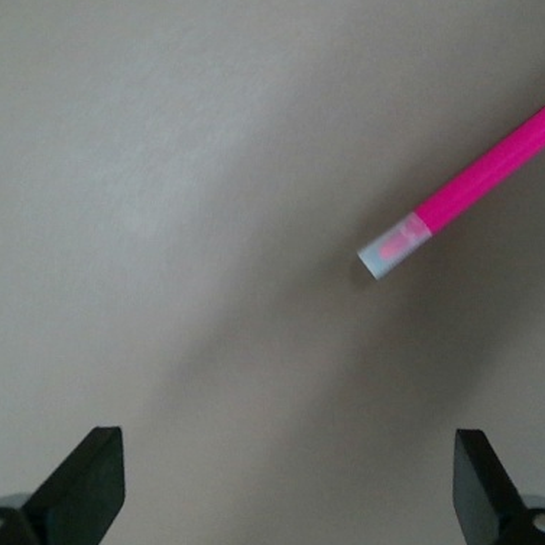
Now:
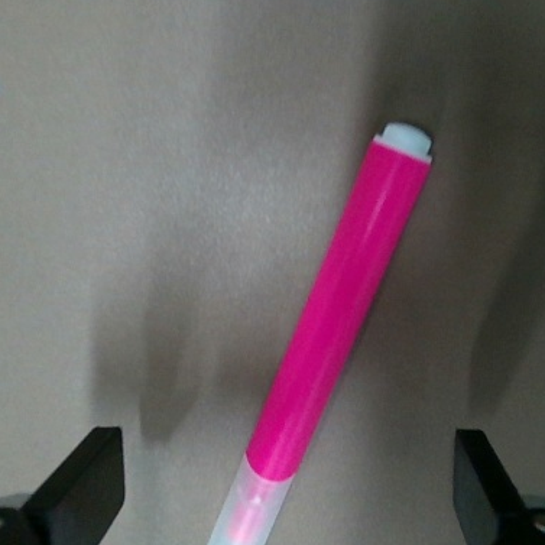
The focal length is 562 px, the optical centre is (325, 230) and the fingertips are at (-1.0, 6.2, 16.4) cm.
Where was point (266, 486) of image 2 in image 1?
[421, 229]
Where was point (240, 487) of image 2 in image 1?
[403, 227]
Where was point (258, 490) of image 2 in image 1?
[415, 230]
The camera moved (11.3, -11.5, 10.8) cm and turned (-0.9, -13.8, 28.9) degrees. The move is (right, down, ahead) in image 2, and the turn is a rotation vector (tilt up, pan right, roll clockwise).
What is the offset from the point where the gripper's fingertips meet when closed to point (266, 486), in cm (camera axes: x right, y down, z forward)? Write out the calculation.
In image 1: (421, 229)
Lens distortion: small
Without the rotation = (421, 229) rotated by (0.9, 13.8, -28.9) degrees = (547, 135)
Disparity in y = 135 - 486 = -351 px
Pixels from centre = 135 - 230 = -95 px
Depth = (focal length · move down - pixels from centre · move ahead) / disparity = (562 · (-11.5) - (-95) · 10.8) / (-351) = (-6463 - (-1026)) / (-351) = -5437 / (-351) = 15.5 cm
Right of the camera = (x - centre x) · depth / focal length = (266 - 325) · 15.5 / 562 = -1.6 cm
Down from the camera = (y - centre y) · depth / focal length = (486 - 230) · 15.5 / 562 = 7.1 cm
From the fingertips = (right, down, depth) - fingertips = (-1.6, 7.1, 15.5) - (-1.0, 6.2, 16.4) = (-0.6, 0.9, -0.9) cm
Between the fingers? yes
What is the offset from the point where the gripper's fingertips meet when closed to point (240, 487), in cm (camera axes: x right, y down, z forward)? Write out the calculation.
In image 1: (403, 227)
Lens distortion: small
Without the rotation = (403, 227) rotated by (0.9, 13.8, -28.9) degrees = (528, 143)
Disparity in y = 143 - 487 = -344 px
Pixels from centre = 143 - 230 = -87 px
Depth = (focal length · move down - pixels from centre · move ahead) / disparity = (562 · (-11.5) - (-87) · 10.8) / (-344) = (-6463 - (-939.6)) / (-344) = -5523.4 / (-344) = 16.1 cm
Right of the camera = (x - centre x) · depth / focal length = (240 - 325) · 16.1 / 562 = -2.4 cm
Down from the camera = (y - centre y) · depth / focal length = (487 - 230) · 16.1 / 562 = 7.4 cm
From the fingertips = (right, down, depth) - fingertips = (-2.4, 7.4, 16.1) - (-1.0, 6.2, 16.4) = (-1.4, 1.2, -0.3) cm
Between the fingers? maybe
